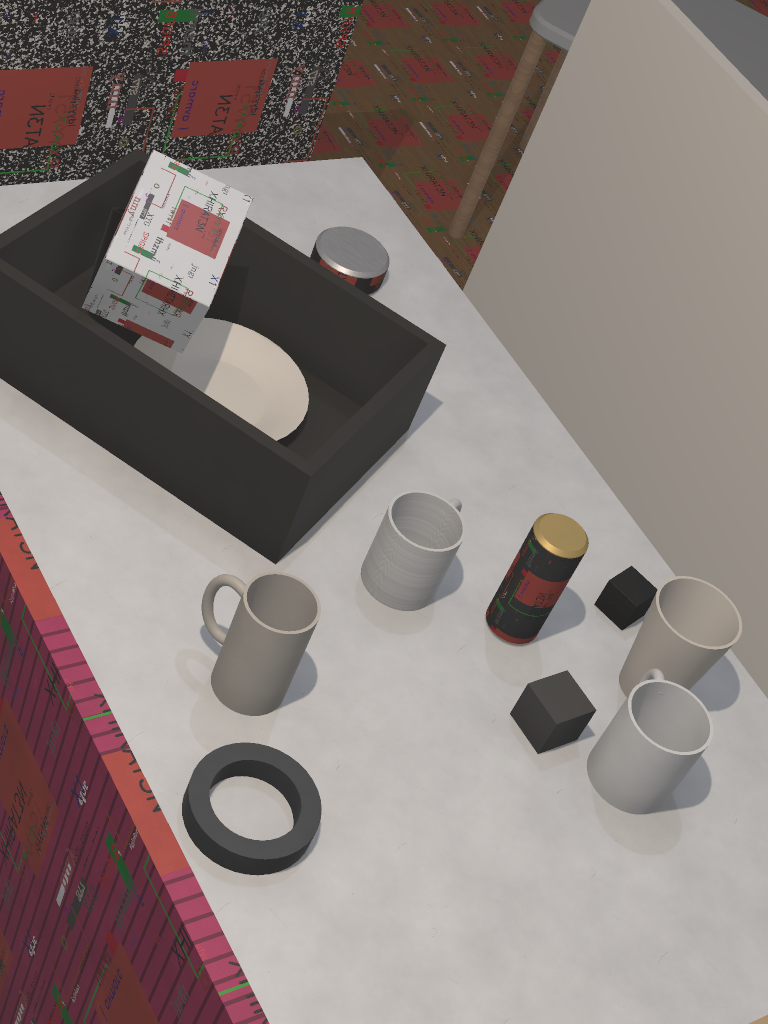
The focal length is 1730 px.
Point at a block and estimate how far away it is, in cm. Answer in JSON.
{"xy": [626, 597], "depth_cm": 166.1}
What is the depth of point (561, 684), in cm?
154.5
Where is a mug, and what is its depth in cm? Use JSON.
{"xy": [640, 761], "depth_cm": 148.4}
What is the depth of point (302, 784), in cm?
141.3
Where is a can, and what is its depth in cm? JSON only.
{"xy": [352, 257], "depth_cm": 189.6}
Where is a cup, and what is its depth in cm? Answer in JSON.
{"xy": [691, 619], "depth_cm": 161.7}
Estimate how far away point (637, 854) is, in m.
1.501
